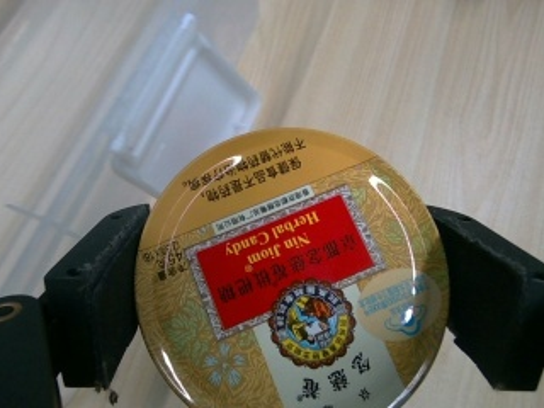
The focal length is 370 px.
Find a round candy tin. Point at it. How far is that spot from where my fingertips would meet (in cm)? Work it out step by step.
Where the fingertips would meet: at (283, 228), depth ≈ 11.4 cm
Round candy tin: at (293, 291), depth ≈ 7.6 cm
Forward = object depth − fingertip depth = 7.6 − 11.4 = -3.8 cm
Right of the fingertips ≈ -0.1 cm
Down from the fingertips ≈ 1.0 cm
Total distance = √(forward² + right² + down²) = √((-3.8)² + (-0.1)² + 1.0²) = 3.9 cm
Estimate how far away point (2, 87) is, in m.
0.251
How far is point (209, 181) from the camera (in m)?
0.080
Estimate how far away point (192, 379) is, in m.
0.073
